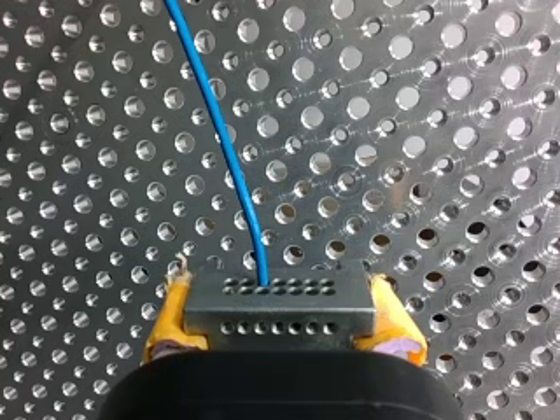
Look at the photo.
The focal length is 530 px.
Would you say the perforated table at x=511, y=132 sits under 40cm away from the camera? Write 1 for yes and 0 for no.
1
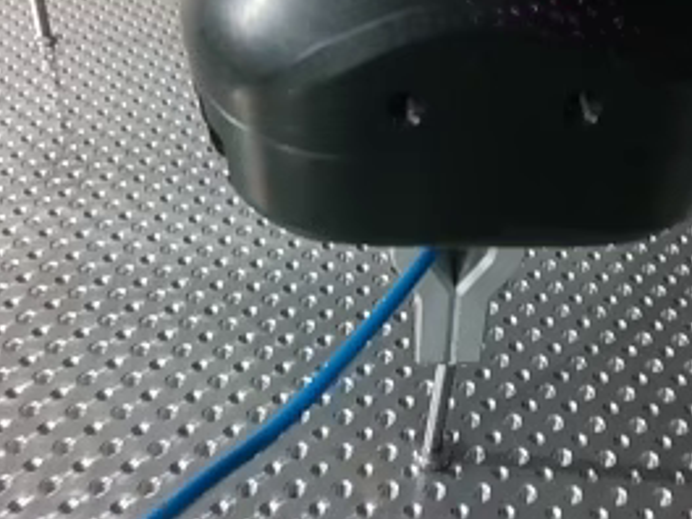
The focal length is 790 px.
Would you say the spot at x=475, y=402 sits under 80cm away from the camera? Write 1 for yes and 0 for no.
1
